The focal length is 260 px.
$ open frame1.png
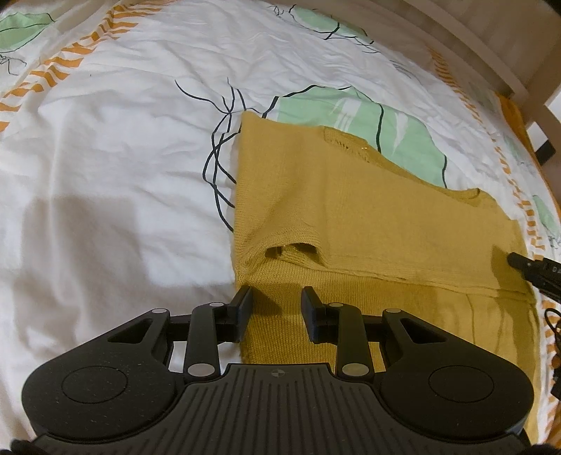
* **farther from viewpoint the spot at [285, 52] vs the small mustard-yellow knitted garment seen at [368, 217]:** the spot at [285, 52]
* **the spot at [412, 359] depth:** 2.4in
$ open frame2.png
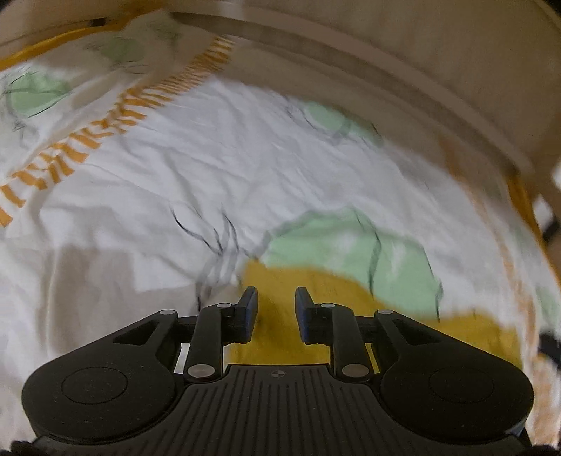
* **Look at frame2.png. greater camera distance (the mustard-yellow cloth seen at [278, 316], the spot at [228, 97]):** the spot at [228, 97]
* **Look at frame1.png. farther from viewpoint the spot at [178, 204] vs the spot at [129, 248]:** the spot at [178, 204]
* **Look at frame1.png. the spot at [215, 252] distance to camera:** 5.5in
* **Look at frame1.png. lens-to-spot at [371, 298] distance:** 6.2in
